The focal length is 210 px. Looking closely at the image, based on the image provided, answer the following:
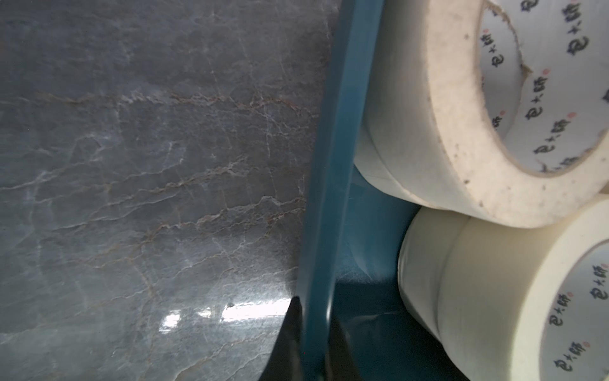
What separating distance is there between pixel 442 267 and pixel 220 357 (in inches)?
5.49

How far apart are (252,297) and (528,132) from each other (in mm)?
174

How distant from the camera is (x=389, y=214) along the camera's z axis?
146 mm

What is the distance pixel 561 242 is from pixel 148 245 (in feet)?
0.612

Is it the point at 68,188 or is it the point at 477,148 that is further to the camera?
the point at 68,188

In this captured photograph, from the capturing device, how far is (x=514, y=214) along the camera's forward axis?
0.078 metres

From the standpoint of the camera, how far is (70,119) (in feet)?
0.320

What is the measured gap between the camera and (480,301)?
0.094 m

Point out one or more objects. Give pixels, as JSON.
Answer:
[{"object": "box", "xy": [339, 132]}]

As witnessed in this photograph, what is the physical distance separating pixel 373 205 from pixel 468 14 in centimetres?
10.0

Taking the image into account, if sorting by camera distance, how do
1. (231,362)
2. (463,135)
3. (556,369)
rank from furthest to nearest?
(231,362) > (556,369) > (463,135)

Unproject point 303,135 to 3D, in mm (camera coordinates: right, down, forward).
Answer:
(-4, -30, 131)

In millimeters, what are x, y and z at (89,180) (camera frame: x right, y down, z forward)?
(-106, -3, 102)

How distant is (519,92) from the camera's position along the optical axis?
0.373 feet

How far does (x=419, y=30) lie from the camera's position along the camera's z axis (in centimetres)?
6.0

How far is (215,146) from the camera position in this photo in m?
0.117

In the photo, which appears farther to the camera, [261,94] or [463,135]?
[261,94]

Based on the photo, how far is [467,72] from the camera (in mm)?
64
